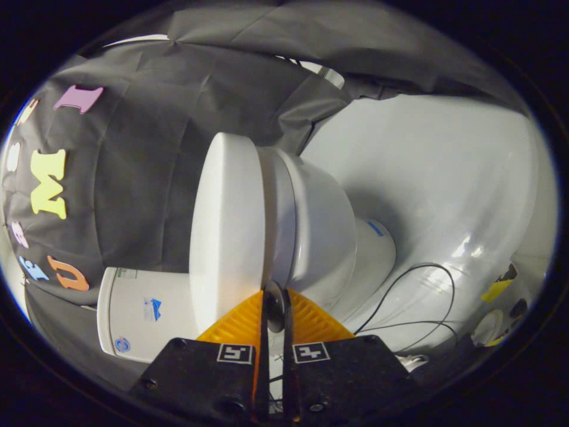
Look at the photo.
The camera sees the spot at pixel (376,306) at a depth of 402 mm.
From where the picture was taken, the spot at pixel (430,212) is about 373 mm away.
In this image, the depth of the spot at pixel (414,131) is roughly 436 mm.
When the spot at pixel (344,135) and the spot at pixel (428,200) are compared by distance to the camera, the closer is the spot at pixel (428,200).
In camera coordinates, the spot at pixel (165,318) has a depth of 344 mm.
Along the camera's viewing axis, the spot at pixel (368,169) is 595 mm out.
